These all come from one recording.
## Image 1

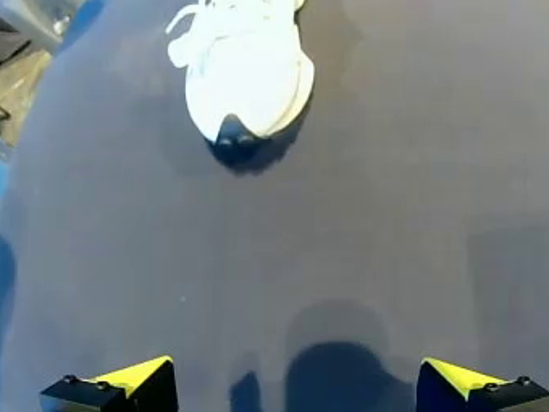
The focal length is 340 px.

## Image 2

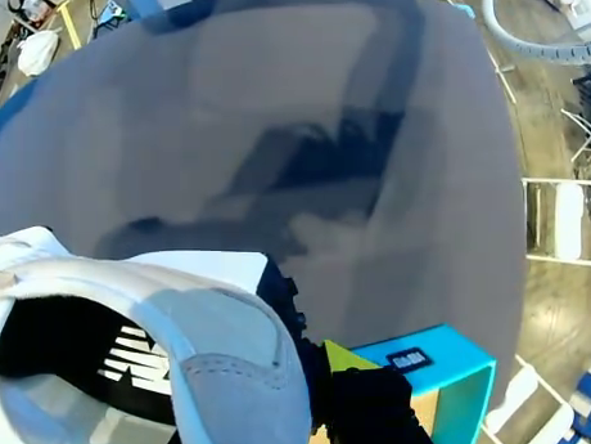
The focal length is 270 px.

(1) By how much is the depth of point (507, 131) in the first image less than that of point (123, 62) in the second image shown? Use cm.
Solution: 9.8cm
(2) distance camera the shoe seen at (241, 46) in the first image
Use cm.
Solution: 22.8cm
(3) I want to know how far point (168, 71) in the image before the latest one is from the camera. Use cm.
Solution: 33.8cm
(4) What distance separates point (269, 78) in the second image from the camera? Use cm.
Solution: 36.5cm
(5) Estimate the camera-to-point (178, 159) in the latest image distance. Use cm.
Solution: 36.1cm
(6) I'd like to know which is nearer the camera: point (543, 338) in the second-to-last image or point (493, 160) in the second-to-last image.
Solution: point (543, 338) in the second-to-last image
